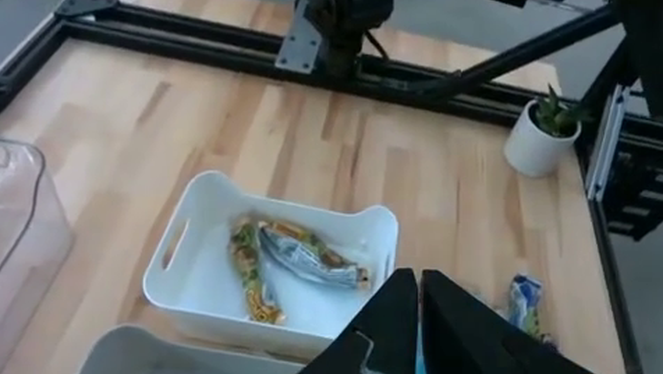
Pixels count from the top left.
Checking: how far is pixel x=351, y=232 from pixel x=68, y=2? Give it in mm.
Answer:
521 millimeters
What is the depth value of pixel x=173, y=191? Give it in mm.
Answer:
510 millimeters
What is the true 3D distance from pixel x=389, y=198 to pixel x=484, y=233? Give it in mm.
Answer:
119 millimeters
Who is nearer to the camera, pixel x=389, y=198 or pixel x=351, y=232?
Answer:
pixel x=351, y=232
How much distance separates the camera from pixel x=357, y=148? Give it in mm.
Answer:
577 millimeters
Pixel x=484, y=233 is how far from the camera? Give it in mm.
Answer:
513 millimeters
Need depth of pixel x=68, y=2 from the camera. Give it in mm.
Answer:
661 millimeters
